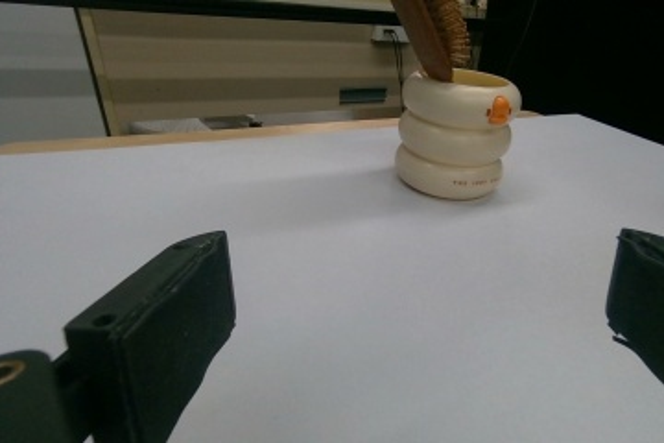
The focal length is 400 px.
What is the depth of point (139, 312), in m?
0.061
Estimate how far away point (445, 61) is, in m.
0.302
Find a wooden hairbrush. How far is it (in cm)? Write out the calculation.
Location: (432, 17)
Edges: (412, 45), (461, 20)
Span in pixels = √((461 − 412)² + (45 − 20)²) = 55 px
True span ≈ 4.0 cm
Distance from the camera = focal length × true span / span in pixels = 400 × 4.0 / 55 = 29.1 cm
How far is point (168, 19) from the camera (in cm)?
119.9
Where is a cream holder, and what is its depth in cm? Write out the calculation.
Location: (458, 115)
Edges: (398, 127), (510, 140)
Span in pixels = √((510 − 398)² + (140 − 127)²) = 113 px
True span ≈ 9.7 cm
Distance from the camera = focal length × true span / span in pixels = 400 × 9.7 / 113 = 34.3 cm
